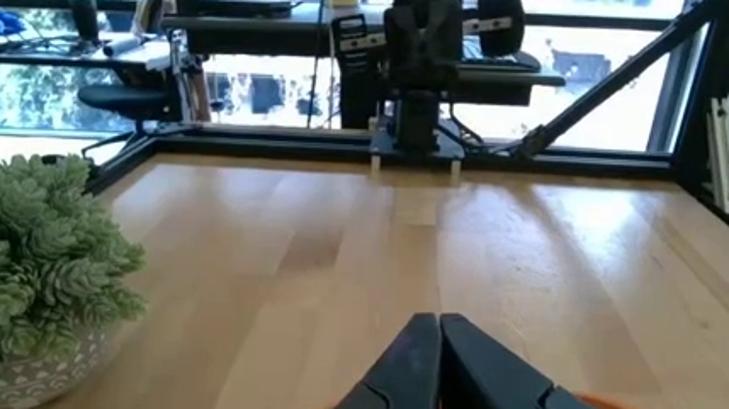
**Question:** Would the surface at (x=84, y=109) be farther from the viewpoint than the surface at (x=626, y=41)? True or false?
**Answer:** true

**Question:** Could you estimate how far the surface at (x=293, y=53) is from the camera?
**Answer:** 106.7 cm

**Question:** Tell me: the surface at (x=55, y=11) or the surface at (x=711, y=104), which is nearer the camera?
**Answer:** the surface at (x=711, y=104)

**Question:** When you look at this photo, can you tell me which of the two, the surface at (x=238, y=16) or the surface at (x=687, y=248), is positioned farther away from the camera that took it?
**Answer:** the surface at (x=238, y=16)

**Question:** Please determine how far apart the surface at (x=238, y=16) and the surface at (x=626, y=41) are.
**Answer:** 244.4 cm

